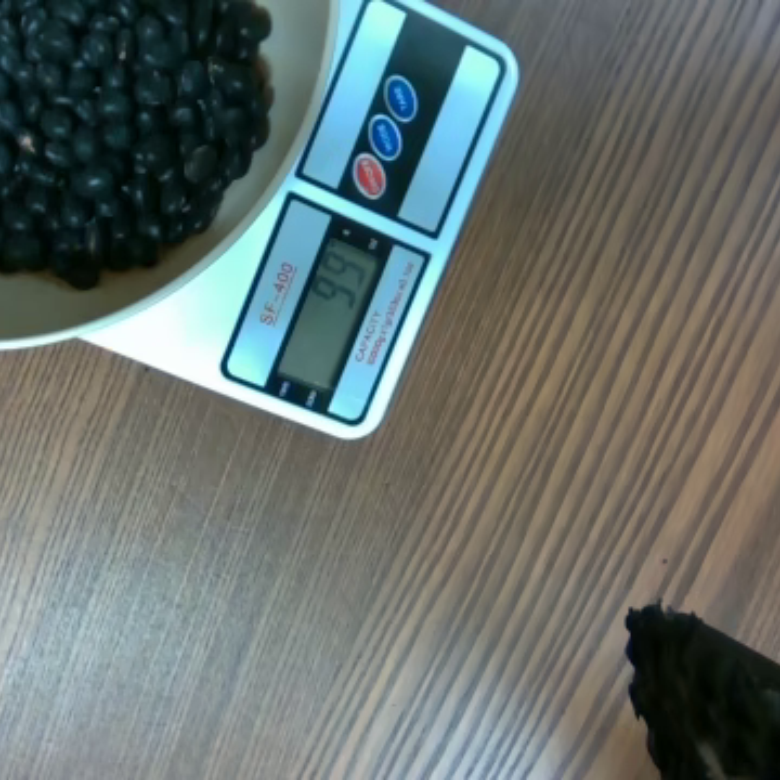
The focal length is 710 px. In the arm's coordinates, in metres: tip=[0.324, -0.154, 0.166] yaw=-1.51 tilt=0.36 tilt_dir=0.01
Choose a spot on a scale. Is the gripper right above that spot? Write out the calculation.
Scale: at (289, 328)
Going straight down, the gripper lands at: (311, 437)
Gap right in the picture ≈ -0.008 m
Gap up in the picture ≈ 0.043 m
Picture right, in the arm's axes = (cos(yaw), sin(yaw)) = (cos(-1.51), sin(-1.51)) = (0.061, -0.998)
Picture up, in the arm's axes = (-sin(yaw), cos(yaw)) = (0.998, 0.061)
Move = gap right * picture right + gap up * picture up = -0.008 * (0.061, -0.998) + 0.043 * (0.998, 0.061) = (0.042, 0.011) m
Goal = tip + move = (0.324, -0.154) + (0.042, 0.011) = (0.366, -0.143) m
Length of the move = sqrt(0.042^2 + 0.011^2) = 0.043 m
Lined up (within 0.02 m)? 0.043 >= 0.02, so no
